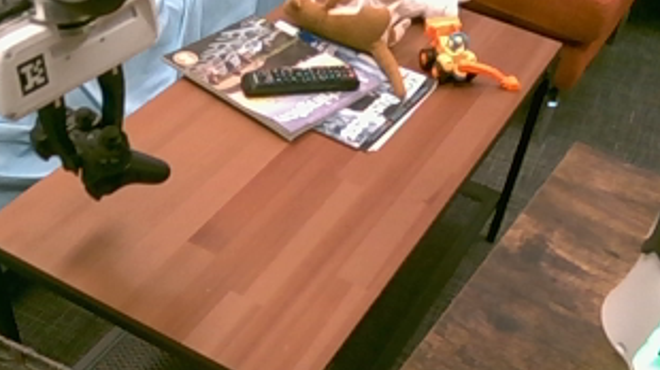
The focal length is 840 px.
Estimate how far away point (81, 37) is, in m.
0.804
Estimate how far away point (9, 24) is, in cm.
74.7
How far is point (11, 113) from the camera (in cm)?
77.6
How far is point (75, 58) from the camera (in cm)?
80.6
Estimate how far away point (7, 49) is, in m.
0.741
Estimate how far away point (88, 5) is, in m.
0.637
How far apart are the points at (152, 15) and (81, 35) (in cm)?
8.8
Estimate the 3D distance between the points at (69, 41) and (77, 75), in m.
0.035
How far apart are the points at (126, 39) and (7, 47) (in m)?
0.142
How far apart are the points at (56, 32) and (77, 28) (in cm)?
2.0
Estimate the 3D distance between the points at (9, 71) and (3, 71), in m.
0.006
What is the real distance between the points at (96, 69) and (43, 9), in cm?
9.3
